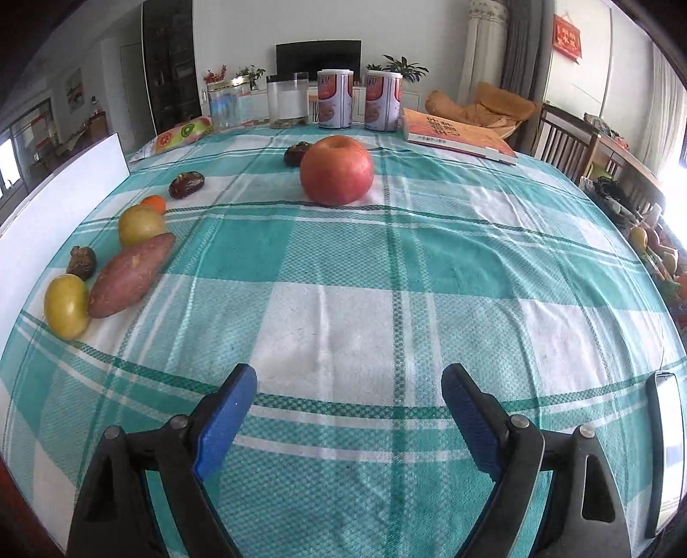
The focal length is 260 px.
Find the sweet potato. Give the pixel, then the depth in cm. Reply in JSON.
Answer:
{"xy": [131, 274], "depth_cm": 13.8}

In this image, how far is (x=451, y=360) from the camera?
0.444 feet

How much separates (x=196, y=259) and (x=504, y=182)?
380mm

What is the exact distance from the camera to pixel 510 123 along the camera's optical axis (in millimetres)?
1233

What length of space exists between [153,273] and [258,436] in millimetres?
140

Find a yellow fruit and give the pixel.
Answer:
[67,305]

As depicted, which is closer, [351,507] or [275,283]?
[351,507]

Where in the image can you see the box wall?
(55, 201)

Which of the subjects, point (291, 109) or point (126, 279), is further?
point (291, 109)

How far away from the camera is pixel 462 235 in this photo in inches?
8.27

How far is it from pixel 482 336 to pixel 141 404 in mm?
205

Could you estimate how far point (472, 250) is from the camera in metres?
0.197

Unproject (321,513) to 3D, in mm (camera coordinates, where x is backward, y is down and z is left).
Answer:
(-84, 93, 11)

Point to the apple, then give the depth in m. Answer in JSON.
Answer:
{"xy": [335, 170], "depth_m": 0.195}

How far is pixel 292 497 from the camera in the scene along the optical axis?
0.088 m

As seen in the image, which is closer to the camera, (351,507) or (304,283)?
(351,507)

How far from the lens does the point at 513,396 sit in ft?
0.389

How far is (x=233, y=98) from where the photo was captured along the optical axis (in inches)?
14.84

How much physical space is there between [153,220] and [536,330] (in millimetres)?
306

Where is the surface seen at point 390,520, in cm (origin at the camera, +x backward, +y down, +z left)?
(-8.2, 9.7, -1.9)

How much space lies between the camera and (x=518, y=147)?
66.88 inches
